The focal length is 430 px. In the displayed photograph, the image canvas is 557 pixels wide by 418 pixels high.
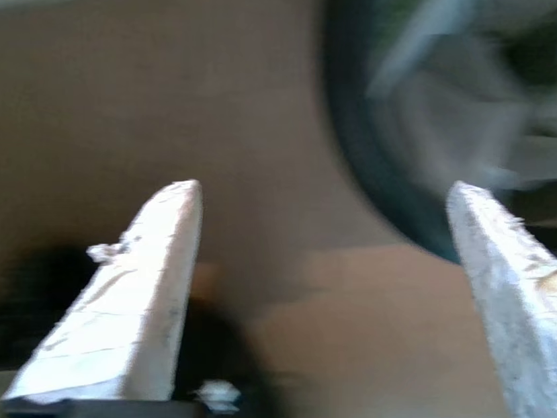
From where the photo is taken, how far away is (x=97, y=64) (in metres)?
0.52

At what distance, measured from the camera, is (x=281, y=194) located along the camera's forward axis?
57.6cm

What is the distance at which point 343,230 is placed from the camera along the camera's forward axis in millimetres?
599

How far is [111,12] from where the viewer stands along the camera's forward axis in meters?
0.49

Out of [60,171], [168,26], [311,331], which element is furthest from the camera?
[311,331]

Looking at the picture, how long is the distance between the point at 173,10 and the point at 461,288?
0.53 meters

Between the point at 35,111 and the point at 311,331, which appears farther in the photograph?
the point at 311,331

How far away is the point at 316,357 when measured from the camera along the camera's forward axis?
2.390 feet

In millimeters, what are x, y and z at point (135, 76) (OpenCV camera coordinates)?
(-168, -155, 519)

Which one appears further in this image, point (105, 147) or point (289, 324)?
point (289, 324)

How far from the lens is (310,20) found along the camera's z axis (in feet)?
1.55

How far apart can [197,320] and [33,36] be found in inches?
16.46

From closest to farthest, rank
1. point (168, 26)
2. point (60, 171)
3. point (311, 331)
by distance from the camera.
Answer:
point (168, 26) → point (60, 171) → point (311, 331)

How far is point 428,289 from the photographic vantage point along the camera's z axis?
0.64 meters

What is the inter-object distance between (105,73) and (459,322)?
0.61m

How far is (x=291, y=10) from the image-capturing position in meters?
0.47

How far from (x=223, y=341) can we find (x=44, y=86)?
405mm

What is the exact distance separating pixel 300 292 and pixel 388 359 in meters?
0.20

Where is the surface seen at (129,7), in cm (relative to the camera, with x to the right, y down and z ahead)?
(-16.3, -22.0, 48.4)

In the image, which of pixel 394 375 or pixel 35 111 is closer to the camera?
pixel 35 111

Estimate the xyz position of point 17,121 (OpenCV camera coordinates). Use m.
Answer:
(-0.332, -0.110, 0.562)

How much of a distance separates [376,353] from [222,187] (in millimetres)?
382

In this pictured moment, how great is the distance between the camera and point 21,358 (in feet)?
1.41
